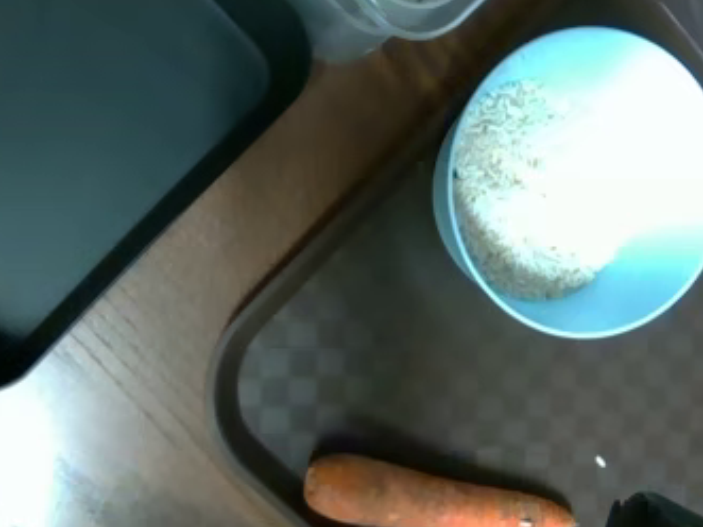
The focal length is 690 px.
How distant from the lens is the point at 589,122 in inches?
12.41

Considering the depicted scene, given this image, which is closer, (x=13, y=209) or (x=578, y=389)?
(x=13, y=209)

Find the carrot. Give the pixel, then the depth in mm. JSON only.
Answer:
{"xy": [432, 498], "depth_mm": 291}

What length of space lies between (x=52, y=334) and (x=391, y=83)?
179 millimetres

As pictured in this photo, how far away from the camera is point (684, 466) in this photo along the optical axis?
352 millimetres

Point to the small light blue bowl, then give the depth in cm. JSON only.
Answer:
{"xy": [583, 175], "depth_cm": 31.7}

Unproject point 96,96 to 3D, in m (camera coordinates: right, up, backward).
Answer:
(-0.102, 0.067, -0.270)

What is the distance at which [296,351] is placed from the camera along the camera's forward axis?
297 millimetres

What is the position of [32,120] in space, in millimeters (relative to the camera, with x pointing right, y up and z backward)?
(-127, 57, -264)

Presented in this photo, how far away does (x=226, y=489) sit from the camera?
294 millimetres

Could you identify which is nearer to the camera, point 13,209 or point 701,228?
point 13,209

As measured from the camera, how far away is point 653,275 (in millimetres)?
309

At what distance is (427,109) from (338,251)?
0.074m

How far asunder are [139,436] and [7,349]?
0.214 feet

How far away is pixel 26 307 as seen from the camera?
0.267 meters

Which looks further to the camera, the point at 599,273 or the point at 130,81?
the point at 599,273

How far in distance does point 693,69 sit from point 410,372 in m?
0.195

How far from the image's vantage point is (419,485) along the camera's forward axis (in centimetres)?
29.1

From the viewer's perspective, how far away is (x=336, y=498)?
0.277 meters
